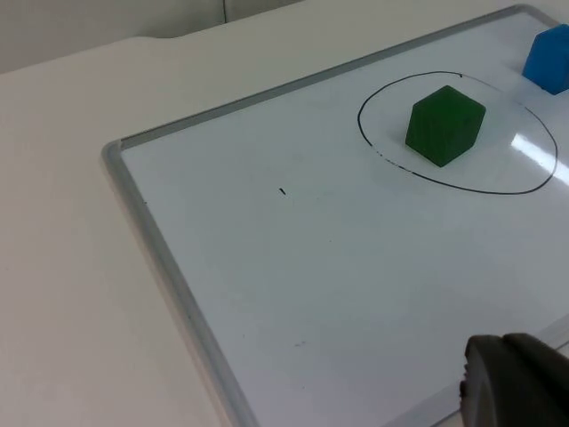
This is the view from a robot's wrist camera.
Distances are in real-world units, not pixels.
The spot at [200, 308] is how far from the spot at [103, 147]?
23.3 cm
how far is it the spot at [231, 193] to the spot at [305, 226]
8.3 cm
From where this photo was taken, how far away is the spot at [231, 193]?
52.7 cm
